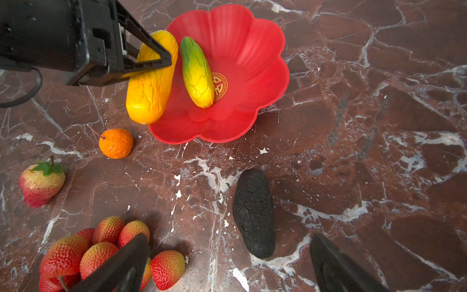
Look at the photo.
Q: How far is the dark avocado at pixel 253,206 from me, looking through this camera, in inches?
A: around 7.2 in
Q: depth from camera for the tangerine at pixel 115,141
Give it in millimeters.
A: around 258 mm
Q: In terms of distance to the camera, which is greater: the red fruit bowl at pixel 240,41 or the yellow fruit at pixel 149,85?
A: the red fruit bowl
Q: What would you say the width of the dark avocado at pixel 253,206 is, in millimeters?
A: around 45 mm
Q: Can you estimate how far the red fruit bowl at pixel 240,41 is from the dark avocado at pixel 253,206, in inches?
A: around 10.4 in
